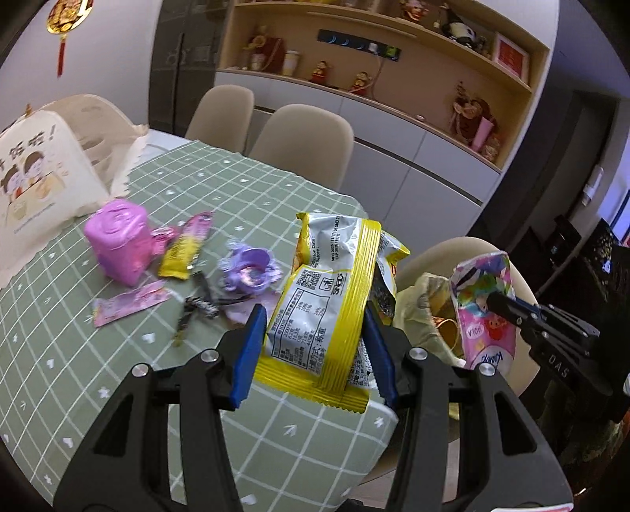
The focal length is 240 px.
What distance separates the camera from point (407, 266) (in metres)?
0.53

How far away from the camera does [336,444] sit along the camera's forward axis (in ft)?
0.67

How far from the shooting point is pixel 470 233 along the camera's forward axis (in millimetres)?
2434

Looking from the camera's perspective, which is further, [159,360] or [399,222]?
[399,222]

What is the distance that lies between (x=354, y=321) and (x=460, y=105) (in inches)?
54.18

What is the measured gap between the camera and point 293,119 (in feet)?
2.87

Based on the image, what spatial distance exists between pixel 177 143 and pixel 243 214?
1.415ft

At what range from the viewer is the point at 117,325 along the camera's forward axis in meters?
0.22

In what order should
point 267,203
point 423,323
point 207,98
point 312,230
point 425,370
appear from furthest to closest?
point 207,98 > point 267,203 > point 423,323 > point 312,230 > point 425,370

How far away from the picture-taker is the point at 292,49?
1.11 metres

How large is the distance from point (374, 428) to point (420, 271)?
1.198 ft

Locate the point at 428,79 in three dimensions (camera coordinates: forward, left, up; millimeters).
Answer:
(952, -630, 934)

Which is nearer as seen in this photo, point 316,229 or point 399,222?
point 316,229

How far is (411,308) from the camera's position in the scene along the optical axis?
32.1 cm

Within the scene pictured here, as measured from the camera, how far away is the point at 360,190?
121.1 centimetres

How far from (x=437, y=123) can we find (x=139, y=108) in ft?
7.33

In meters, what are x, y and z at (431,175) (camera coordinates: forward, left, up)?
(1.021, -0.570, 0.364)

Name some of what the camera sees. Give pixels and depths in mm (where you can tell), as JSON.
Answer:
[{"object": "green checked table", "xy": [99, 347]}, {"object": "pink box", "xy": [120, 242], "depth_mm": 216}, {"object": "yellow snack wrapper", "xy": [329, 303], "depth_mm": 110}, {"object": "cream mesh food cover", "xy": [36, 173]}, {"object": "purple toy cup", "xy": [246, 270], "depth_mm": 316}]
